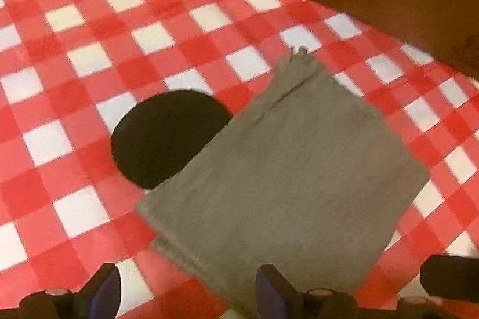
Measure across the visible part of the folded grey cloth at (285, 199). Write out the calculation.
Actual size ~ 12.7 cm
Endpoints: (219, 132), (364, 279)
Size in the image = sqrt((364 - 219)**2 + (279 - 132)**2) = 206 px
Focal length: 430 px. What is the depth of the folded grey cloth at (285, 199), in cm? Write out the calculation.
Depth = focal length * actual size / size in the image = 430 * 12.7 / 206 = 26.5 cm
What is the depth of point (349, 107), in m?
0.302
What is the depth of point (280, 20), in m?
0.350
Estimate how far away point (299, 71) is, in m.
0.306
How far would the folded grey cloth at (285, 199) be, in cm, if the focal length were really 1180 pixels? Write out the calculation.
Depth = focal length * actual size / size in the image = 1180 * 12.7 / 206 = 72.7 cm
